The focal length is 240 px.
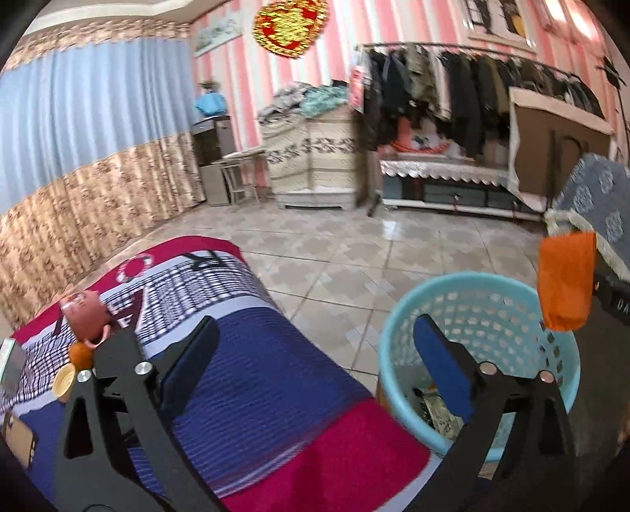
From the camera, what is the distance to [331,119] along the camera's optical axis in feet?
5.258

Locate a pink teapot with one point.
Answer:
(85, 314)

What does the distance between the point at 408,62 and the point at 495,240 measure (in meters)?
1.301

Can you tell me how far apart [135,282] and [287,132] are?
1753 mm

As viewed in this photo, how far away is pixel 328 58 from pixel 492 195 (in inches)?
72.47

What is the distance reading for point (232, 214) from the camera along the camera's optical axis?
2.291 meters

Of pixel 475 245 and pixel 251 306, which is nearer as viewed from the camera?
pixel 251 306

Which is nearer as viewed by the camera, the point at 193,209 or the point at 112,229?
the point at 112,229

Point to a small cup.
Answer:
(65, 382)

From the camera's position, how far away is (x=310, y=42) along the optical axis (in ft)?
5.507

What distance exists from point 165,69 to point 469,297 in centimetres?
327.1

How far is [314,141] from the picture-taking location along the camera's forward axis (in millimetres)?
1737

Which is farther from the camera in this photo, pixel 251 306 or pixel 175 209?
pixel 175 209

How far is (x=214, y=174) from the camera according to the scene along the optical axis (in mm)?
2468

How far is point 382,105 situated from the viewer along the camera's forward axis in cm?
135.2

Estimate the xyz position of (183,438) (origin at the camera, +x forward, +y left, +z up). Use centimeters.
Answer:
(13.6, 11.2, -15.9)

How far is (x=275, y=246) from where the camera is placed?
1.543m

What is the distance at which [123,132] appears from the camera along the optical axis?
5.408ft

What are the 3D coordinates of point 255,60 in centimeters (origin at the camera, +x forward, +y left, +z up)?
(193.5, 62.8, 201.3)
